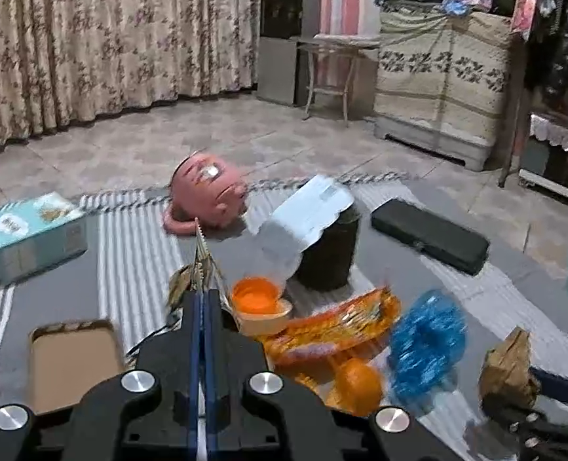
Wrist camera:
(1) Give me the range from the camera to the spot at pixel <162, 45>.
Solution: Somewhere near 2.45 m.
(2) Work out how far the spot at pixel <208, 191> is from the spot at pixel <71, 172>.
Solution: Just about 1.53 m.
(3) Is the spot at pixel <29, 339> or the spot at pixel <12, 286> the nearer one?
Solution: The spot at pixel <29, 339>.
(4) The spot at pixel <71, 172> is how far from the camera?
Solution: I'd say 1.67 m.
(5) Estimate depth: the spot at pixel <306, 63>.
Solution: Its depth is about 2.77 m.
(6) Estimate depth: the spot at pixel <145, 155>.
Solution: About 1.91 m from the camera.
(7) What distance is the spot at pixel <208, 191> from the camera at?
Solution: Its depth is about 0.44 m.
